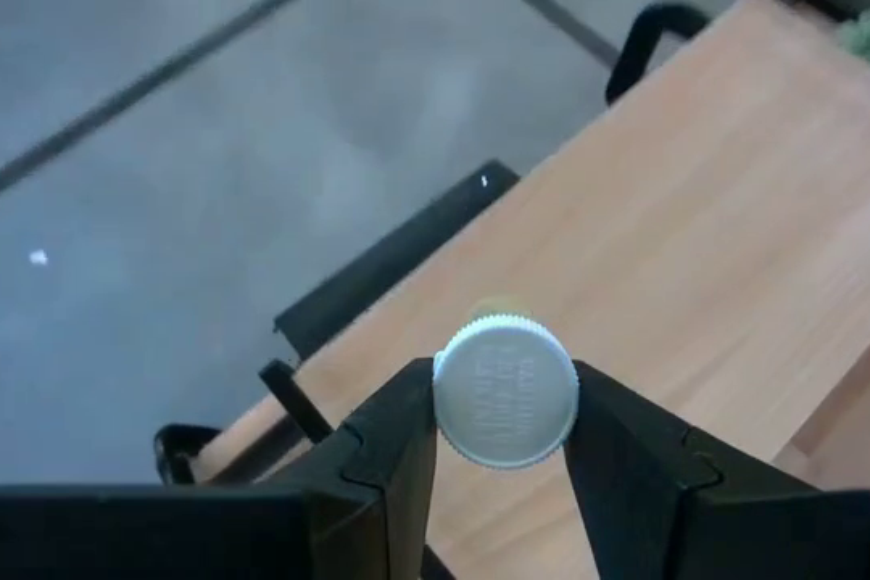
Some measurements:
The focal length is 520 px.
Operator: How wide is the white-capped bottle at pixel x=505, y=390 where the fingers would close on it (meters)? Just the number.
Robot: 0.027
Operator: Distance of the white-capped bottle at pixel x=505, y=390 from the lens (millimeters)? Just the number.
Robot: 91
